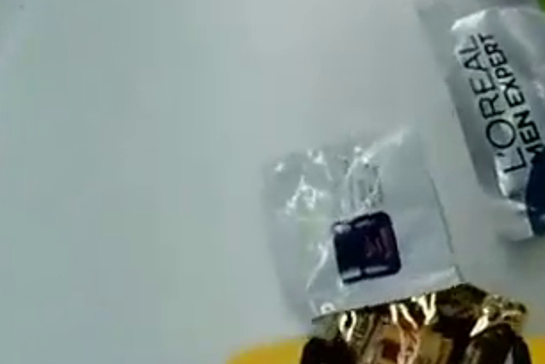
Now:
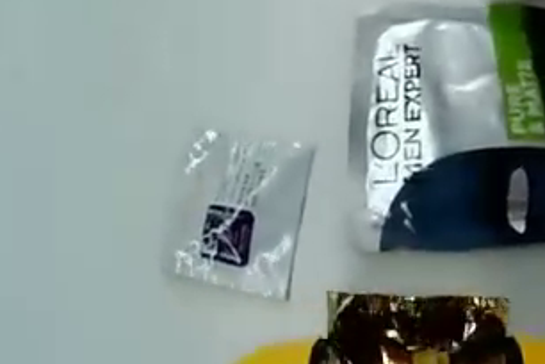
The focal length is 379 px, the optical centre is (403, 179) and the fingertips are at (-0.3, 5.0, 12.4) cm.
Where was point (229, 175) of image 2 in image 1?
[341, 188]
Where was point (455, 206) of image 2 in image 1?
out of view
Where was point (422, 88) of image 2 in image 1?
[514, 72]
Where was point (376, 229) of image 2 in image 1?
[523, 216]
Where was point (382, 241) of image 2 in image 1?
[532, 226]
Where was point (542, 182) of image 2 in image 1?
out of view
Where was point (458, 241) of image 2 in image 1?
out of view
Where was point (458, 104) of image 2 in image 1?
out of view
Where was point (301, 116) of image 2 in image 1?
[388, 115]
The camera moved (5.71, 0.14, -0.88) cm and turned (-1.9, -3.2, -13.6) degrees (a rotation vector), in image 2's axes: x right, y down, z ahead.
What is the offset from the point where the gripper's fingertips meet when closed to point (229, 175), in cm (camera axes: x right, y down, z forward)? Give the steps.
Same point in image 1: (341, 188)
Lens distortion: too large to triangulate
Depth by eye ~ 14.8 cm
Right of the camera ~ -7.3 cm
Down from the camera ~ -0.2 cm
From the fingertips = (right, down, depth) - fingertips = (-7.3, -0.2, 14.8) - (-0.3, 5.0, 12.4) = (-7.0, -5.2, 2.4) cm
Is that point where the fingertips would close? no
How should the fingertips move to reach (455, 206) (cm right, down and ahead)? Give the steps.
Same point in image 1: out of view, so can't triangulate
Depth by eye ~ 14.2 cm
Right of the camera = (x - centre x) * depth / focal length = (455 - 403) * 14.2 / 379 = 1.9 cm
Down from the camera = (y - centre y) * depth / focal length = (206 - 179) * 14.2 / 379 = 1.0 cm
From the fingertips = (right, down, depth) - fingertips = (1.9, 1.0, 14.2) - (-0.3, 5.0, 12.4) = (2.2, -4.0, 1.8) cm
Is that point where the fingertips would close? no
